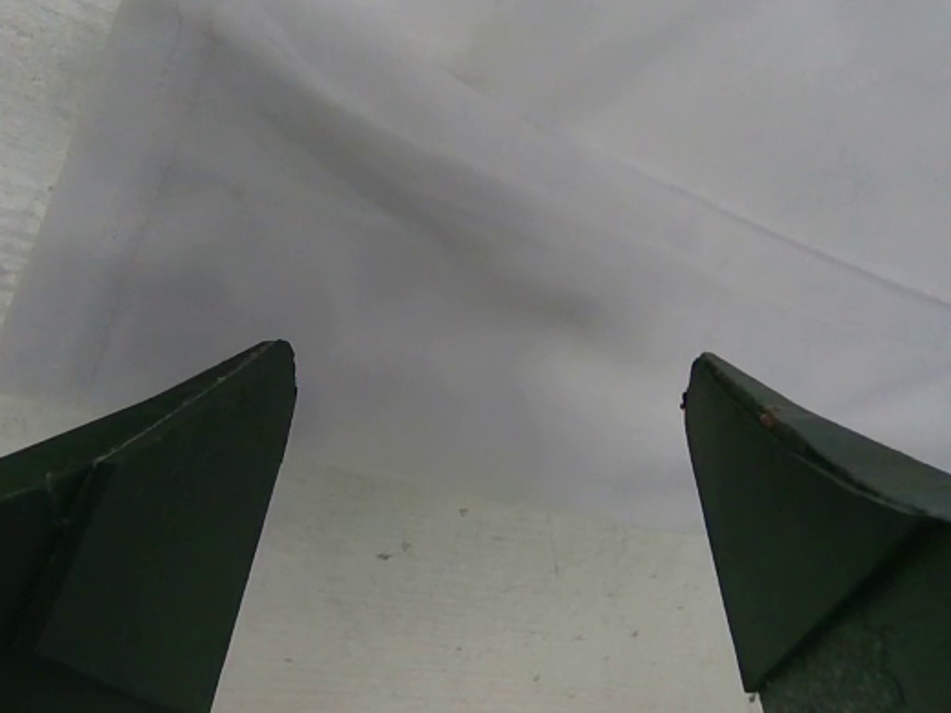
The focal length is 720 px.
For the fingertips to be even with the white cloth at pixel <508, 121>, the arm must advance 7 centimetres.
